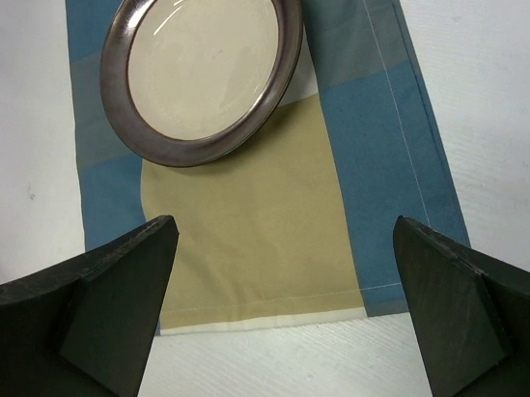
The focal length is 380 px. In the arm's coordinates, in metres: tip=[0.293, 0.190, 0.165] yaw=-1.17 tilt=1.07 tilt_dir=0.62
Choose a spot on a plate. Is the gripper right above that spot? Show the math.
Plate: at (203, 45)
Going straight down, the gripper lands at: (362, 229)
Offset right in the image ≈ -0.146 m
Offset up in the image ≈ 0.178 m
Image right, in the arm's axes = (cos(yaw), sin(yaw)) = (cos(-1.17), sin(-1.17)) = (0.390, -0.921)
Image up, in the arm's axes = (-sin(yaw), cos(yaw)) = (0.921, 0.390)
Move = offset right × image right + offset up × image up = -0.146 × (0.390, -0.921) + 0.178 × (0.921, 0.390) = (0.107, 0.204) m
Target = tip + move = (0.293, 0.190) + (0.107, 0.204) = (0.400, 0.394) m
Distance to move = √(0.107² + 0.204²) = 0.230 m
Lined up (within 0.02 m)? 0.230 ≥ 0.02, so no
